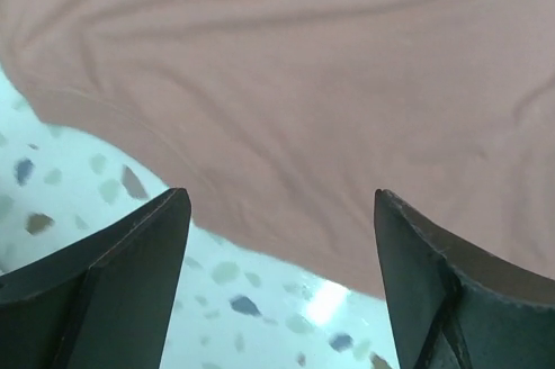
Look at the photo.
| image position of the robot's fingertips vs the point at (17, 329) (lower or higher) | higher |
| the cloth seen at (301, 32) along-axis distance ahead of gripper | 6.8 inches |
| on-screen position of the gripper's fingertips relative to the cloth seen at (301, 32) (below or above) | below |
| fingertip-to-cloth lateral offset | 0.3 inches right |
